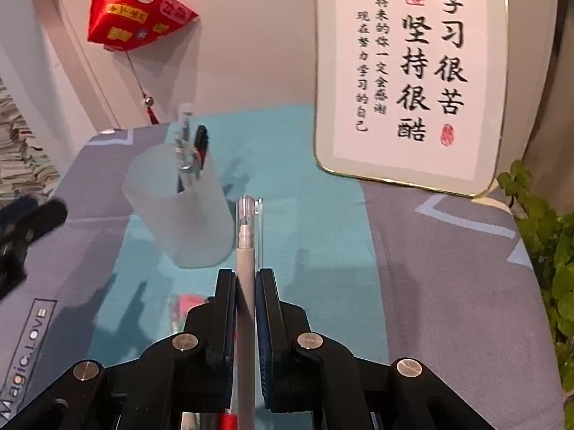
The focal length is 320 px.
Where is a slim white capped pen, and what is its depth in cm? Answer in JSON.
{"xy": [245, 309], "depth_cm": 11.3}
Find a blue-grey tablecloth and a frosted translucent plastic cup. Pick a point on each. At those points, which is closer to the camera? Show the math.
Blue-grey tablecloth: pixel (315, 173), depth: about 33.8 cm
Frosted translucent plastic cup: pixel (189, 215), depth: about 23.8 cm
Depths: 23.8 < 33.8
Closer: frosted translucent plastic cup
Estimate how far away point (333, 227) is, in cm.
28.5
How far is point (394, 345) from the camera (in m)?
0.198
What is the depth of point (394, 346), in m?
0.197
